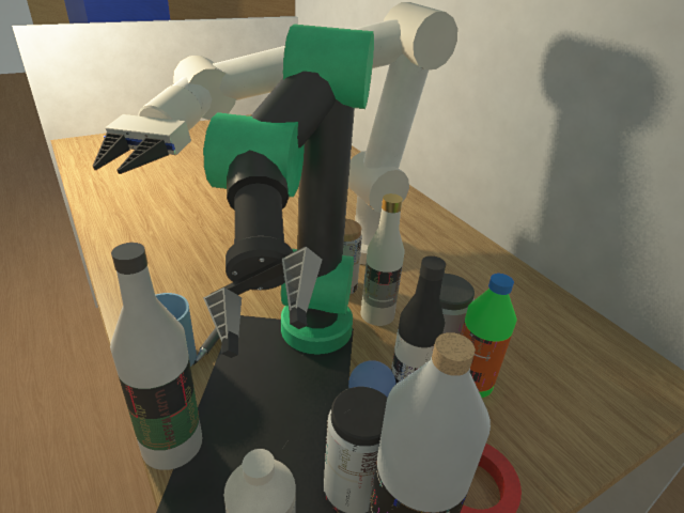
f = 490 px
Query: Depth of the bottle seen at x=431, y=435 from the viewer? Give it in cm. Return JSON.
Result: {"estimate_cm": 38.2}
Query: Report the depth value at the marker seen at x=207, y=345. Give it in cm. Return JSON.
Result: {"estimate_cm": 76.4}
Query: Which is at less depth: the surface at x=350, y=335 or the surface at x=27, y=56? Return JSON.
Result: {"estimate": "surface at x=350, y=335"}
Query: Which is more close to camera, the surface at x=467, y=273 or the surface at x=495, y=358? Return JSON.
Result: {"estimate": "surface at x=495, y=358"}
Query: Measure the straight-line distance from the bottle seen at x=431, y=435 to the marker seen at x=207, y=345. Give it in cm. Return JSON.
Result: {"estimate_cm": 47.2}
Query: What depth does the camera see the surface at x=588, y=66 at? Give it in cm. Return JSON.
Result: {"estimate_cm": 81.0}
